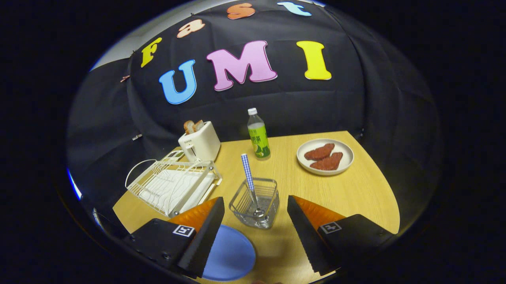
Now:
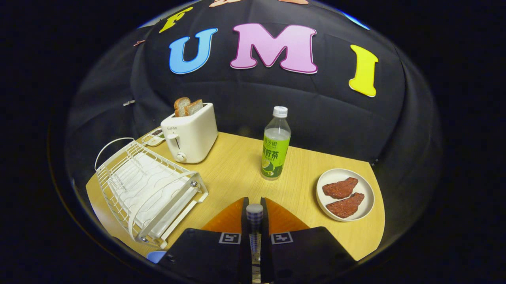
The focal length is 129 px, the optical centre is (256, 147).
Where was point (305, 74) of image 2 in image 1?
[269, 80]
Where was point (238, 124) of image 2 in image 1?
[233, 132]
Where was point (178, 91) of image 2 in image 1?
[179, 119]
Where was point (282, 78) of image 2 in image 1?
[254, 89]
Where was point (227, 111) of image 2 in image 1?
[223, 124]
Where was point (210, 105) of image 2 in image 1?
[209, 122]
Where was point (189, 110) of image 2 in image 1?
[196, 128]
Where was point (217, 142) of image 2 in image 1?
[221, 149]
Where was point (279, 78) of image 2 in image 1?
[252, 89]
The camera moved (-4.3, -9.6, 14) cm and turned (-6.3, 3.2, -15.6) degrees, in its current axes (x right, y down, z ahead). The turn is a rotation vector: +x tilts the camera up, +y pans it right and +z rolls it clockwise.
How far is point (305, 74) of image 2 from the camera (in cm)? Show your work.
Same point in image 1: (269, 80)
Lens distortion: too large to triangulate
Depth ≈ 38.2 cm
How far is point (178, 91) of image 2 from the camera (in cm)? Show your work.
Same point in image 1: (179, 119)
Lens distortion: too large to triangulate
Depth ≈ 54.6 cm
